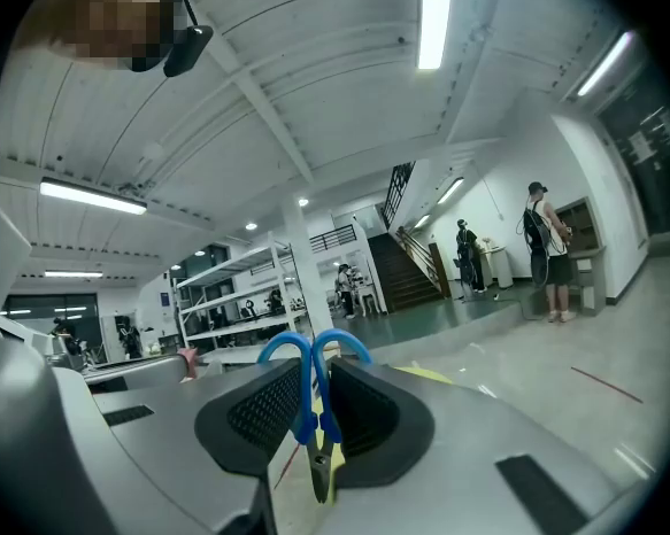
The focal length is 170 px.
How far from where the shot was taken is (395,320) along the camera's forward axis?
302.0 cm

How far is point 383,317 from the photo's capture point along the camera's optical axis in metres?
3.513

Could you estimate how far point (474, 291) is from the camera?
325.8 centimetres

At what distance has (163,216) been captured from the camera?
5.356 ft

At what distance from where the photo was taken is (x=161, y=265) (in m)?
2.717

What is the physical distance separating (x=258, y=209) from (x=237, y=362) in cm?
218.3

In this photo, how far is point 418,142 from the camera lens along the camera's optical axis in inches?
80.84

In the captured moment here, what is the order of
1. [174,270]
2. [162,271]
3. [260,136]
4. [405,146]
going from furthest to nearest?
[174,270]
[162,271]
[405,146]
[260,136]

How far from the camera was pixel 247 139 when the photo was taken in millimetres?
1425

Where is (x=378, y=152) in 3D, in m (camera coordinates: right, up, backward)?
(0.630, 1.601, -2.153)

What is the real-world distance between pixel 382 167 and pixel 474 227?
290.7cm

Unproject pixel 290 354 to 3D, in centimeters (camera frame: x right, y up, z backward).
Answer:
(-50.0, -99.6, -180.8)

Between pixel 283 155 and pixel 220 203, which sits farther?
pixel 220 203

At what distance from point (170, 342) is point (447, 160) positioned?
785.6cm

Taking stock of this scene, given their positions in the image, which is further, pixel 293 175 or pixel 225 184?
pixel 293 175

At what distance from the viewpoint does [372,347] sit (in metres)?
2.148

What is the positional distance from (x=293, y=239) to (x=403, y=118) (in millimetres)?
2101
